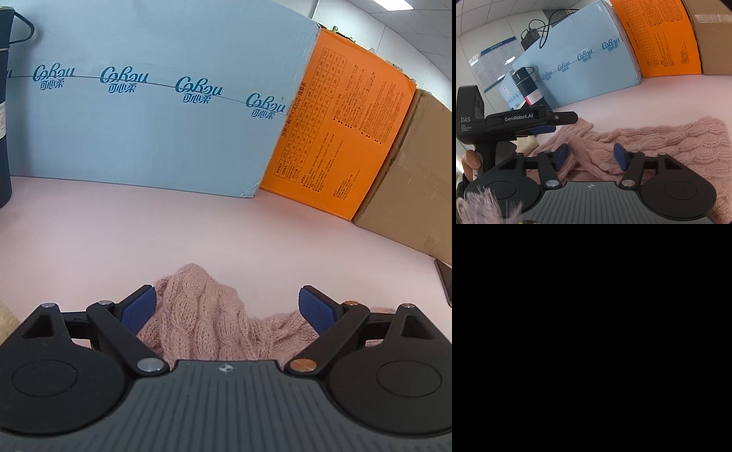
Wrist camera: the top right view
In three-dimensional space, how far apart are point (573, 22) and point (584, 88)? (Unit: inches)

I get 8.7 in.

In three-dimensional space, how far apart are point (647, 30) and point (616, 114)? (Unit: inches)

I get 10.0 in.

In three-dimensional space, how far apart are point (535, 43) and point (513, 33)? (Unit: inches)

I get 113.5 in.

Depth reading at point (573, 22)? (Unit: inches)

Around 11.8 in.

please estimate depth for point (616, 114)
(Unit: inches)

11.8 in, roughly.

